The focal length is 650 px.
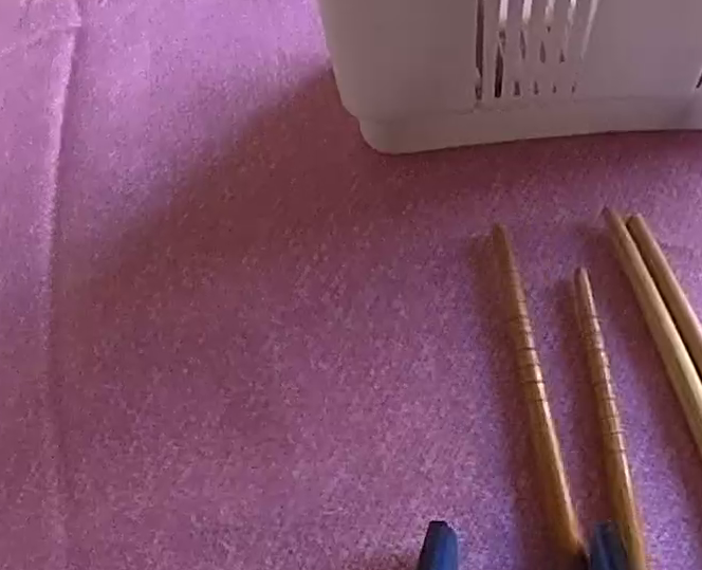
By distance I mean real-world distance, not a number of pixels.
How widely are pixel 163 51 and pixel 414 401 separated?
0.477 feet

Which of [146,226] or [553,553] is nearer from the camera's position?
[553,553]

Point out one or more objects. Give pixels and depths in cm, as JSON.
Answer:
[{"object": "pink tablecloth", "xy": [105, 327], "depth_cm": 16.2}]

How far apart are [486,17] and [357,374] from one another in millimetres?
81

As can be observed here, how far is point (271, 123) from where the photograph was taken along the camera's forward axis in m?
0.180

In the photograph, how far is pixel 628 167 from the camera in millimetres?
155

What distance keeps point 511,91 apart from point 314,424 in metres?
0.087

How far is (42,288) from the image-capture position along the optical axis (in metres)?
0.172

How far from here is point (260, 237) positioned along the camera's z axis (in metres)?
0.164

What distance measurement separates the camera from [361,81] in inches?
5.50

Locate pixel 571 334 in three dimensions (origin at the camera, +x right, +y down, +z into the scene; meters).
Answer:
(0.049, 0.011, 0.139)

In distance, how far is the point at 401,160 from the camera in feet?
0.546

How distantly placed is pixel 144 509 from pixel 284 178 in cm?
8.9

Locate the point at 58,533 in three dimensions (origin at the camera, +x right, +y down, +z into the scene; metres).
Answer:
(-0.076, 0.056, 0.142)

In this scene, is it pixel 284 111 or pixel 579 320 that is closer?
pixel 579 320

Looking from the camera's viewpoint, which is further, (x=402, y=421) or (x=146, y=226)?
(x=146, y=226)

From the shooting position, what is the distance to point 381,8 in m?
0.118

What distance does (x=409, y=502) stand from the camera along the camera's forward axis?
130mm
